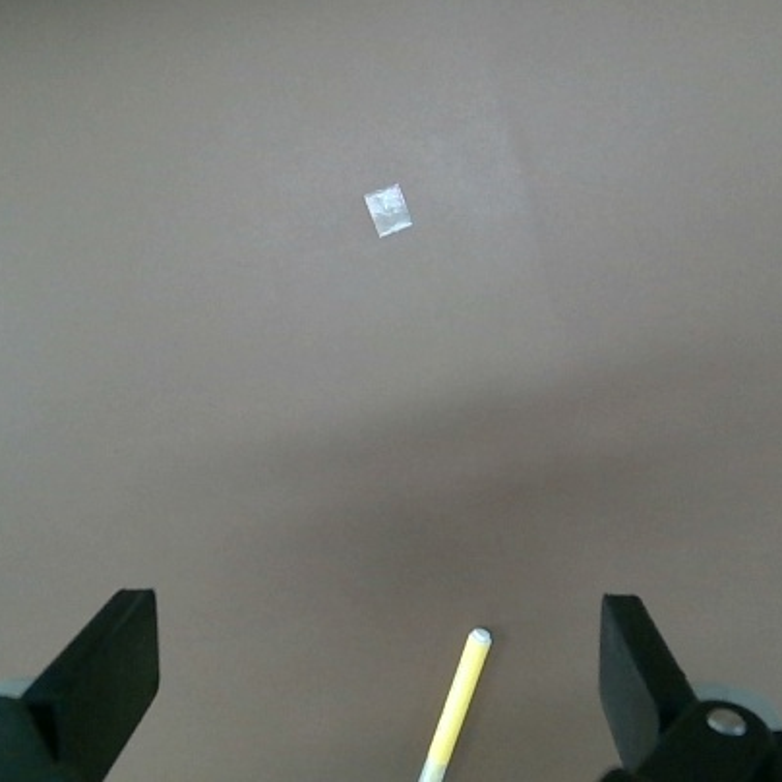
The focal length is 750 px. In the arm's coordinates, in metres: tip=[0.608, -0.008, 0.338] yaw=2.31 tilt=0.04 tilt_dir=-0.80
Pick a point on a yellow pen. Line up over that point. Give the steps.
Yellow pen: at (457, 705)
Going straight down, the gripper lands at: (436, 372)
Gap right in the picture ≈ 0.009 m
Gap up in the picture ≈ -0.230 m
Picture right, in the arm's axes = (cos(yaw), sin(yaw)) = (cos(2.31), sin(2.31)) = (-0.674, 0.739)
Picture up, in the arm's axes = (-sin(yaw), cos(yaw)) = (-0.739, -0.674)
Move = gap right × picture right + gap up × picture up = 0.009 × (-0.674, 0.739) + (-0.230) × (-0.739, -0.674) = (0.164, 0.162) m
Goal = tip + move = (0.608, -0.008) + (0.164, 0.162) = (0.772, 0.154) m
Distance to move = √(0.164² + 0.162²) = 0.231 m
Lined up already (within 0.02 m)? 0.231 ≥ 0.02, so no
